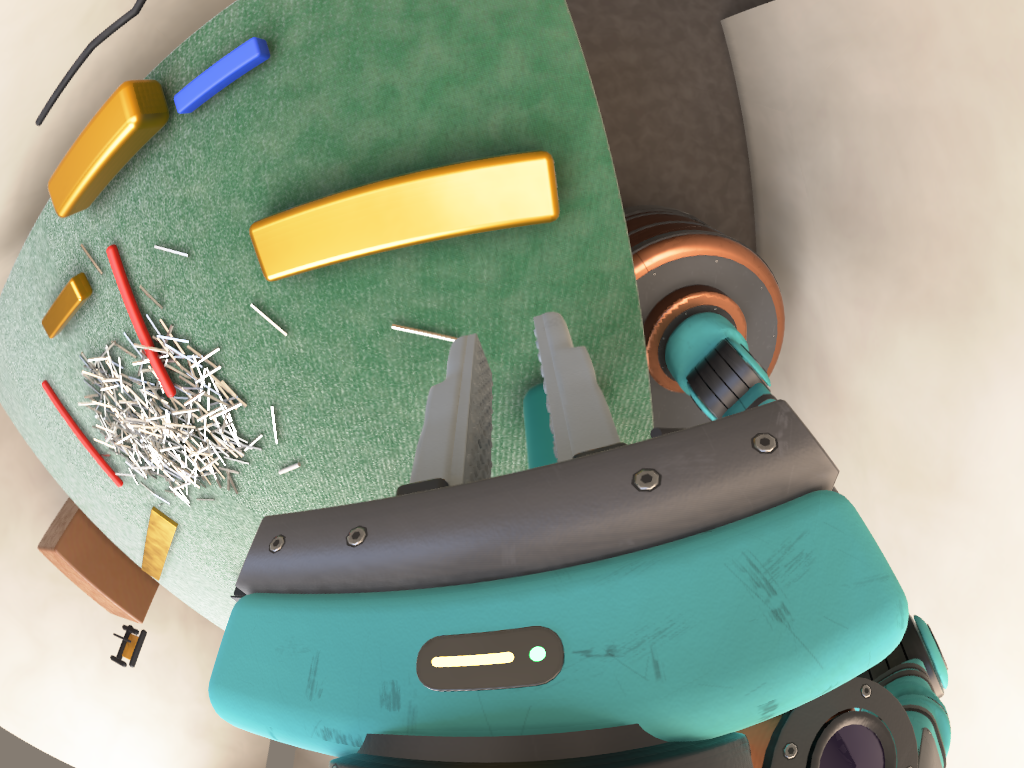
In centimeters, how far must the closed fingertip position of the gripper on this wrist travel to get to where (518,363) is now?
39.9

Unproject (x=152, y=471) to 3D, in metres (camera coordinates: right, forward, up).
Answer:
(-0.856, 0.671, -0.208)

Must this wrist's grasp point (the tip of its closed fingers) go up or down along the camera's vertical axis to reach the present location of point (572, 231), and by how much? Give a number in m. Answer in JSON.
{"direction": "up", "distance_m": 0.166}

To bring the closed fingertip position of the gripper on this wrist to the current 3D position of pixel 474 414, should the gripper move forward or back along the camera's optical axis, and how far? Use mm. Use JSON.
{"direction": "back", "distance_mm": 41}

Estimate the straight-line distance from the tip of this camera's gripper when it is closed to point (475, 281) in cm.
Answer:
35.1

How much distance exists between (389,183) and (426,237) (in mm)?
71

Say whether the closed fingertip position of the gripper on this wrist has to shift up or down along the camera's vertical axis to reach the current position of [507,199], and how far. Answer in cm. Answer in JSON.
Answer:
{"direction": "up", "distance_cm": 17.4}

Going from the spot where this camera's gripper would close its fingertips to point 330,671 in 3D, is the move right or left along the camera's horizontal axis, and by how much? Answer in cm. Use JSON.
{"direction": "left", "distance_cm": 2.6}

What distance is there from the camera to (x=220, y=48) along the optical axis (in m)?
0.275

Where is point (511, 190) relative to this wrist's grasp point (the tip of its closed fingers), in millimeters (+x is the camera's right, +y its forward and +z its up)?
(0, 223, 182)

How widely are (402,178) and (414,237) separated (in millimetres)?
65

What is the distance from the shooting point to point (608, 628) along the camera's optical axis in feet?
0.134

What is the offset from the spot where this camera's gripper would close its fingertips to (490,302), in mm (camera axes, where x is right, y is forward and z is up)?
(-27, 346, 88)

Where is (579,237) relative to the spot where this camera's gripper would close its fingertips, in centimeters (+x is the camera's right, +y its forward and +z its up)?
(8.1, 30.2, 16.0)

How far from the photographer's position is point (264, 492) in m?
0.702

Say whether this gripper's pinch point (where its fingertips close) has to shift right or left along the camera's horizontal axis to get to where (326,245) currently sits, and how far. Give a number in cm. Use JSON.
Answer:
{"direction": "left", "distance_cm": 20.6}

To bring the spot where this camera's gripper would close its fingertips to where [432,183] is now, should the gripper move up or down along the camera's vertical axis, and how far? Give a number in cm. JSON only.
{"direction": "up", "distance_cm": 18.9}

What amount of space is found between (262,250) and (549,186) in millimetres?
334

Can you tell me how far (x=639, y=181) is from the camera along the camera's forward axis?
1.065 metres

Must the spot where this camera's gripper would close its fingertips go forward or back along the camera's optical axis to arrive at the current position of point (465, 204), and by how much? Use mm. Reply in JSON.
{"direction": "forward", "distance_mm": 230}
